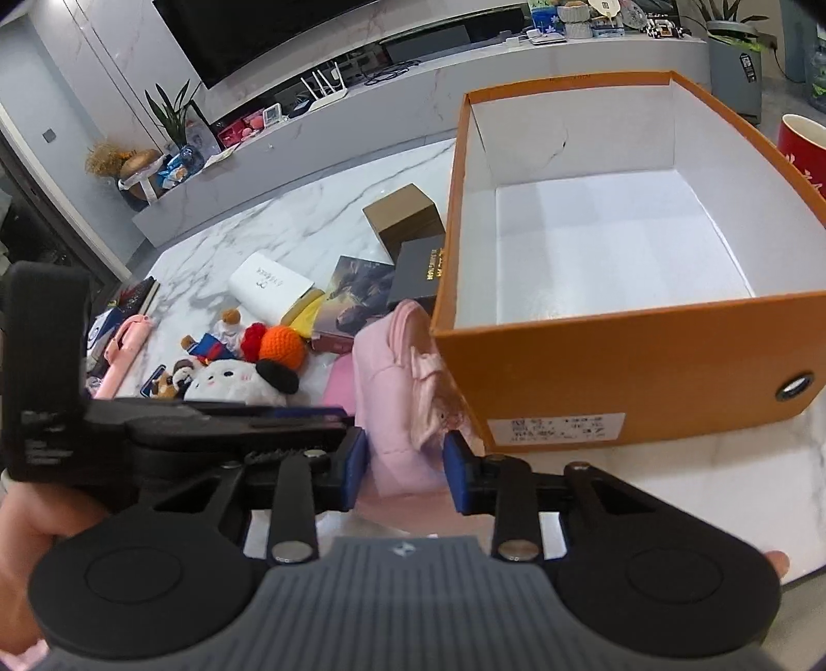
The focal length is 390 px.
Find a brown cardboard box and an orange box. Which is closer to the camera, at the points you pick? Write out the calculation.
Brown cardboard box: pixel (406, 215), depth ≈ 32.6 cm
Orange box: pixel (635, 275), depth ≈ 25.2 cm
Depths: 25.2 < 32.6
Closer to the camera: orange box
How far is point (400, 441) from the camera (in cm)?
12.9
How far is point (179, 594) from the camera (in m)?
0.040
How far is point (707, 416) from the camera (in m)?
0.153
